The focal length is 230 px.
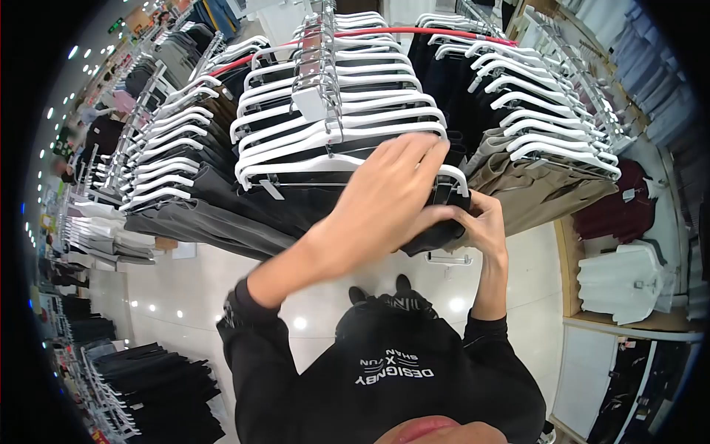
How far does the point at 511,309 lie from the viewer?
1.674 metres

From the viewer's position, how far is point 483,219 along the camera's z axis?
316 mm

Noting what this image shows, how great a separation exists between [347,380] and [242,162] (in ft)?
1.197

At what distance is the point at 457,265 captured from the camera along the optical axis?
62.50 inches

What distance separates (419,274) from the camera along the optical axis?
1597mm

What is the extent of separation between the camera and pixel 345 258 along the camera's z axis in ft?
0.658

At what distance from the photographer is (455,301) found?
1.653 m

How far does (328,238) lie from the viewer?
8.02 inches

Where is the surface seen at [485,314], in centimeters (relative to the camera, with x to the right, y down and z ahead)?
(22.8, 17.1, 39.5)

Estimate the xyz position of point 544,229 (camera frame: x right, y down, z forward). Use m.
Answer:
(1.395, -0.002, 1.446)

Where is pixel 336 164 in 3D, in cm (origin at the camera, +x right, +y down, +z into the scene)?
(-4.5, -8.0, 27.1)

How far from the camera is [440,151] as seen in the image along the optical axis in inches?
8.37

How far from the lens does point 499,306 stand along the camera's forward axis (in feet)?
1.258
